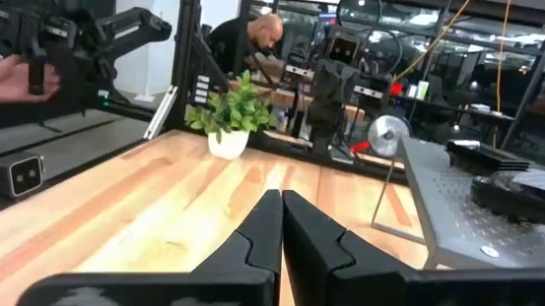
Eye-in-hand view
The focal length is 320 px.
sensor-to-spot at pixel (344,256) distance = 6.5 cm
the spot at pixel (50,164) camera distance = 225.2 cm
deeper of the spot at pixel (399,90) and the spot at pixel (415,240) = the spot at pixel (399,90)
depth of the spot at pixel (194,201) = 47.9 cm
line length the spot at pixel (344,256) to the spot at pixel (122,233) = 37.1 cm
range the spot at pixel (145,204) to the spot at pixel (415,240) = 40.8 cm
